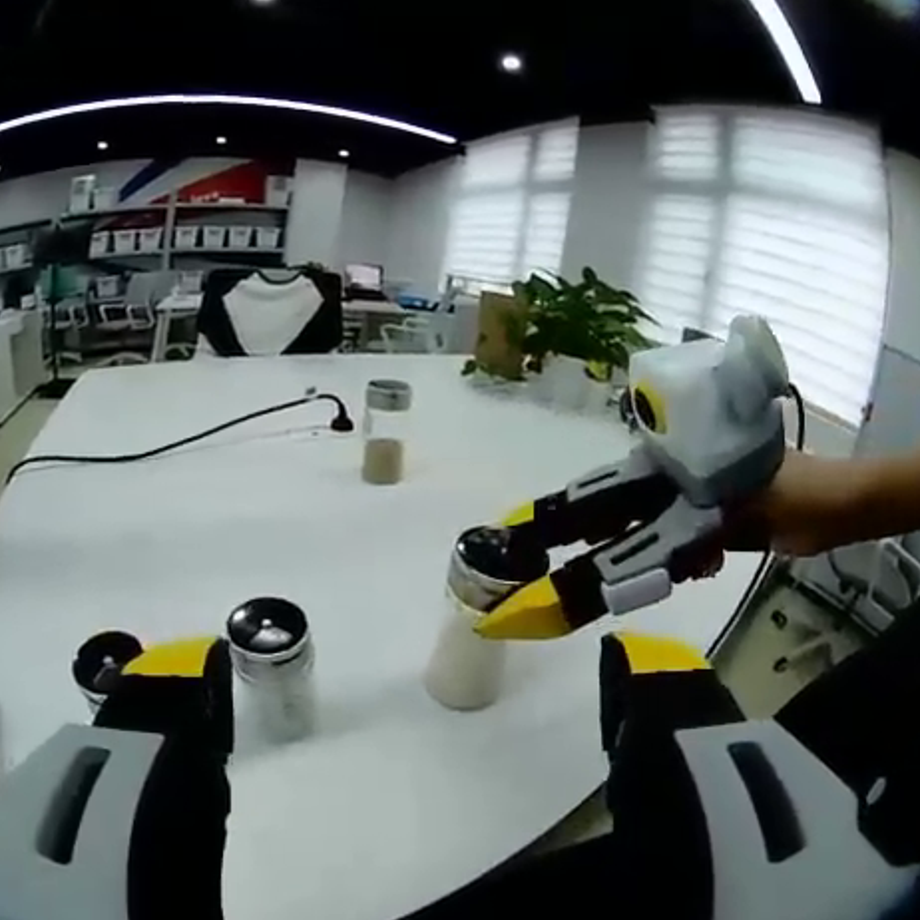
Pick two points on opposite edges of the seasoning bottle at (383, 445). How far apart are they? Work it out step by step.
Physical span ~ 12.6 cm
Edge pixels: (380, 482), (390, 381)
Apparent span = sqrt((390 - 380)**2 + (482 - 381)**2) = 101 px
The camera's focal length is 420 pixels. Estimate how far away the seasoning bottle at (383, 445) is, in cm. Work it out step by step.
Depth = focal length * physical span / apparent span = 420 * 12.6 / 101 = 52.4 cm
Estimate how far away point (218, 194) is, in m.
3.771
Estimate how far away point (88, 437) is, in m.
0.510
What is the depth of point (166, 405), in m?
0.674
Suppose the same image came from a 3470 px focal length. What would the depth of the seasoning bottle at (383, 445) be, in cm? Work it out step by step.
Depth = focal length * physical span / apparent span = 3470 * 12.6 / 101 = 432.9 cm
